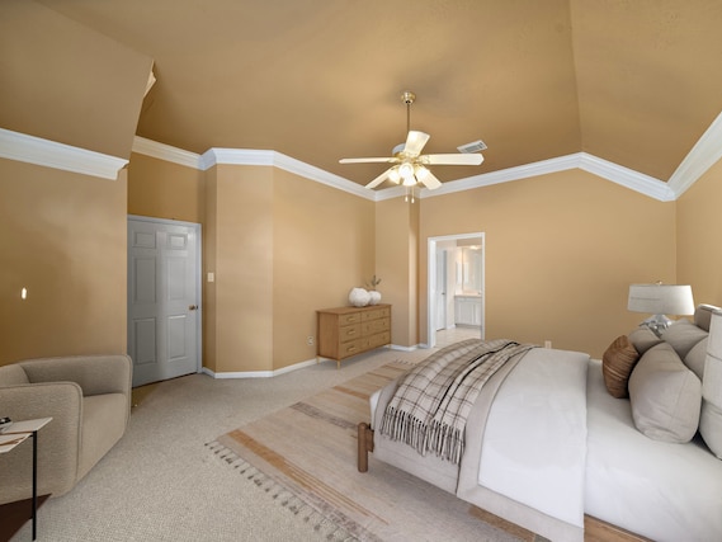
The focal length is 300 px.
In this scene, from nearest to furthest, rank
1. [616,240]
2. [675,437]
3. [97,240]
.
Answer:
[675,437] < [97,240] < [616,240]

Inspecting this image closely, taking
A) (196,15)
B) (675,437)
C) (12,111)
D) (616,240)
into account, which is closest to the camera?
(675,437)

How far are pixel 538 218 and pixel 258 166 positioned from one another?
156 inches

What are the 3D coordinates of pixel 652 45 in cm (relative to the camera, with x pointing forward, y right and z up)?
(167, 174, 134)

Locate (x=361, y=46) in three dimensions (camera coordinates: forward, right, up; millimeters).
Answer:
(2099, 8, 1593)

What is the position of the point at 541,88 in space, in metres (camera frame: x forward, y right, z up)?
(2.39, 1.52, 1.53)

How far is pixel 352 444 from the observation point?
231 centimetres

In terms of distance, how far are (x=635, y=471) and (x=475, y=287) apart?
7.30 metres

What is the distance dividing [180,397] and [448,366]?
297cm

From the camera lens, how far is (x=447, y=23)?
187 cm

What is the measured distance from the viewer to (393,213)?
5.38 meters

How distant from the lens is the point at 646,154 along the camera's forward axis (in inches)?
112

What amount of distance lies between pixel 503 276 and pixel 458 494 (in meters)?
3.61

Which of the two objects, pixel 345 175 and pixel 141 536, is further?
pixel 345 175

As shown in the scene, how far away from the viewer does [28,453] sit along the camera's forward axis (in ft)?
5.73

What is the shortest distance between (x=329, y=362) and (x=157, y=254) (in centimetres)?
271

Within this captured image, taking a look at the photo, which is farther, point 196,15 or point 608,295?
point 608,295

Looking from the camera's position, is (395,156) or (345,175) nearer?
(395,156)

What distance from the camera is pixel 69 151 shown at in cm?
268

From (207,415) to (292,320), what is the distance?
158 centimetres

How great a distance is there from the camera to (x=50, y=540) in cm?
158

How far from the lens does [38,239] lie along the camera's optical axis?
2.61 meters

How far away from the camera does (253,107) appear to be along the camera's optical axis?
290 centimetres
